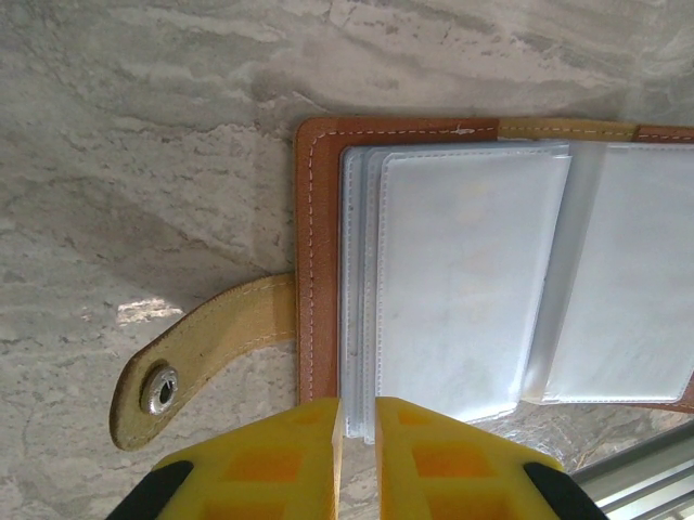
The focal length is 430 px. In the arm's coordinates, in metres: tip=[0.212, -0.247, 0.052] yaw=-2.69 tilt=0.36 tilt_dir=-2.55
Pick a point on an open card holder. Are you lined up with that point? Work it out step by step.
Open card holder: pixel (317, 260)
Going straight down, the gripper lands at: (316, 337)
Gap right in the picture ≈ 0.002 m
Gap up in the picture ≈ 0.024 m
Picture right, in the arm's axes = (cos(yaw), sin(yaw)) = (cos(-2.69), sin(-2.69)) = (-0.900, -0.436)
Picture up, in the arm's axes = (-sin(yaw), cos(yaw)) = (0.436, -0.900)
Move = gap right × picture right + gap up × picture up = 0.002 × (-0.900, -0.436) + 0.024 × (0.436, -0.900) = (0.009, -0.022) m
Target = tip + move = (0.212, -0.247) + (0.009, -0.022) = (0.221, -0.269) m
Distance to move = √(0.009² + (-0.022)²) = 0.024 m
Lined up (within 0.02 m)? 0.024 ≥ 0.02, so no
